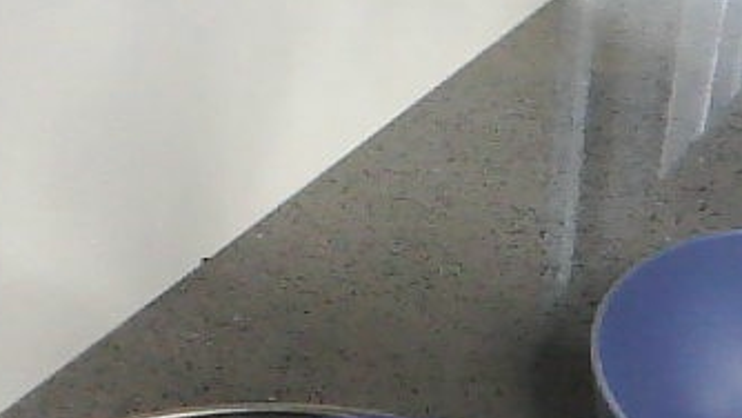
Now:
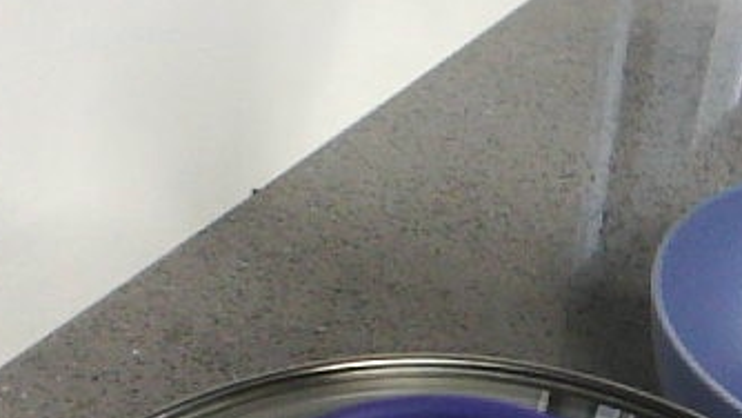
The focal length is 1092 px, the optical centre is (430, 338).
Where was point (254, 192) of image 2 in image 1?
[203, 261]
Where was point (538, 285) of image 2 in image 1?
[489, 345]
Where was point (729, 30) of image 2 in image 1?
[675, 79]
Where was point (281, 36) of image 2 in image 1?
[224, 107]
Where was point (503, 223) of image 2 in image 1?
[453, 283]
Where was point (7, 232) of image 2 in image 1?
out of view
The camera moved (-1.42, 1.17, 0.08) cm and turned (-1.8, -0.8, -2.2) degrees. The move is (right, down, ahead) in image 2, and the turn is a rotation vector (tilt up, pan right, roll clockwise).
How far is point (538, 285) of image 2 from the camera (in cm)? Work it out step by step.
In image 1: (489, 345)
Lens distortion: small
Corrected for the turn = (489, 345) rotated by (1.8, 0.8, 2.2) degrees = (505, 313)
Parallax in x = 505 - 538 = -33 px
Pixels from centre = 505 - 430 = 75 px
Depth = (focal length × move right - pixels from centre × move ahead) / parallax = (1092 × (-1.42) - 75 × 0.08) / (-33) = (-1550.64 - 6) / (-33) = -1556.64 / (-33) = 47.2 cm
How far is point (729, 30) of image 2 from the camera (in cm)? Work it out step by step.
In image 1: (675, 79)
Lens distortion: small
Corrected for the turn = (675, 79) rotated by (1.8, 0.8, 2.2) degrees = (704, 52)
Parallax in x = 704 - 729 = -25 px
Pixels from centre = 704 - 430 = 274 px
Depth = (focal length × move right - pixels from centre × move ahead) / parallax = (1092 × (-1.42) - 274 × 0.08) / (-25) = (-1550.64 - 21.92) / (-25) = -1572.56 / (-25) = 62.9 cm
